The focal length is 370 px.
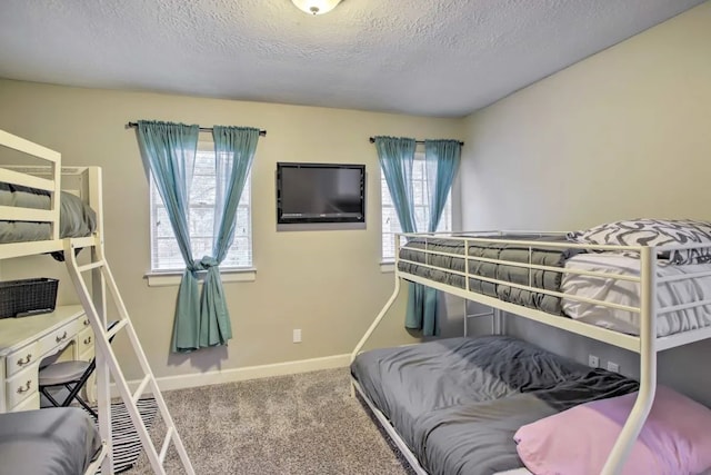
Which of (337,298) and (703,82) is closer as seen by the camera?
(703,82)

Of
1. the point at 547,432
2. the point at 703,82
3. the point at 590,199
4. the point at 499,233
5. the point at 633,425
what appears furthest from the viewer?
the point at 499,233

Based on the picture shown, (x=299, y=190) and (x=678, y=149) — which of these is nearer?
(x=678, y=149)

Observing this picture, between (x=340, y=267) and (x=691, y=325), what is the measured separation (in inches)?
103

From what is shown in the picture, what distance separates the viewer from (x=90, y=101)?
9.37 feet

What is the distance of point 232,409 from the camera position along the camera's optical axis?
2.69 metres

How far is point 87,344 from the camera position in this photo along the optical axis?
2680mm

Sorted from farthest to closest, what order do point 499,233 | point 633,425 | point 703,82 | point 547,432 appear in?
point 499,233, point 703,82, point 547,432, point 633,425

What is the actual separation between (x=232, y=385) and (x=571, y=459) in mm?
2582

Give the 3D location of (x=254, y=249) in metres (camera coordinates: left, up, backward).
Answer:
(0.90, -0.11, -3.27)

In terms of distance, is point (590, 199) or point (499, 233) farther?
point (499, 233)

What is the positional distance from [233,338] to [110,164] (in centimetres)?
174

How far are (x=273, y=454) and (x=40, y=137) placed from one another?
2832 millimetres

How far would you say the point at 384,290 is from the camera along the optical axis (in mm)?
3650

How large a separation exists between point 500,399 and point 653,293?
111cm

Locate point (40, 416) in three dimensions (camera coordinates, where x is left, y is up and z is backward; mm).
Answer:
(1125, -639, -1310)

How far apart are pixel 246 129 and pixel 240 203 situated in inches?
24.9

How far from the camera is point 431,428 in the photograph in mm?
1740

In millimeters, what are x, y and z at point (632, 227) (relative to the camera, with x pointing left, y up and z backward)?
(-1174, 42, -1554)

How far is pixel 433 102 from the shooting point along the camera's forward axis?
3348 mm

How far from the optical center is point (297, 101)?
325 cm

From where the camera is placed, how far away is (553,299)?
1518 millimetres

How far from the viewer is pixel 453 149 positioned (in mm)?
3787
